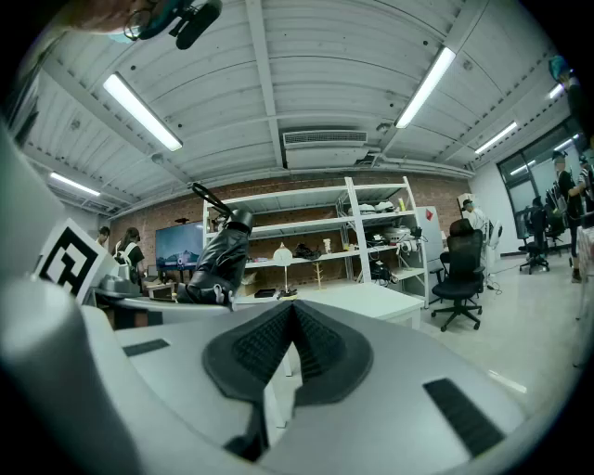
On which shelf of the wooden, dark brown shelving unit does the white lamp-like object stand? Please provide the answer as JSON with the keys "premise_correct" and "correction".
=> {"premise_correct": false, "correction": "The shelving unit is white, not dark brown."}
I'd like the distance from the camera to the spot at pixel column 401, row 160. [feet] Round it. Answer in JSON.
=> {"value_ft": 7}
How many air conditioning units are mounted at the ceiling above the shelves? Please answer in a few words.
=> One unit.
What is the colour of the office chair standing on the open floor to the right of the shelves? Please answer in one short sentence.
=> The office chair is black.
